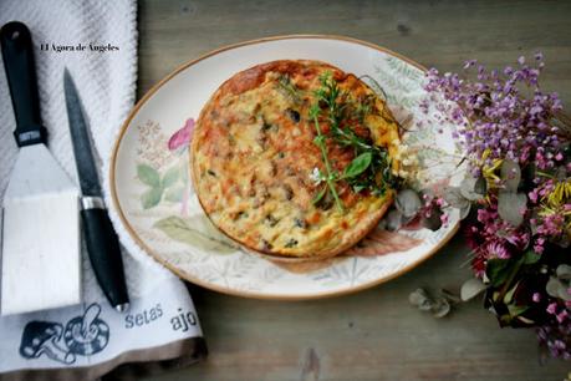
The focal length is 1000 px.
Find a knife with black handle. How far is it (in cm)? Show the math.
Pixel: (93, 207)
Endpoints: (66, 70), (121, 311)
Size in the image = √((121 - 66)² + (311 - 70)²) = 247 px
Actual size ≈ 23.9 cm
Distance from the camera = focal length × actual size / size in the image = 1000 × 23.9 / 247 = 96.8 cm
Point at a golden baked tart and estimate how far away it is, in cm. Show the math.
Pixel: (295, 159)
Endpoints: (193, 150), (394, 167)
Size in the image = √((394 - 193)² + (167 - 150)²) = 202 px
Actual size ≈ 18.9 cm
Distance from the camera = focal length × actual size / size in the image = 1000 × 18.9 / 202 = 93.6 cm
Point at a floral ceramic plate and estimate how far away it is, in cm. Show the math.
Pixel: (181, 211)
Endpoints: (111, 188), (457, 161)
Size in the image = √((457 - 111)² + (188 - 161)²) = 347 px
Actual size ≈ 33.8 cm
Distance from the camera = focal length × actual size / size in the image = 1000 × 33.8 / 347 = 97.4 cm
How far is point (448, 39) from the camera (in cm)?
102.3
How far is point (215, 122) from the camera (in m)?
0.942
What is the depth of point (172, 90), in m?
0.995
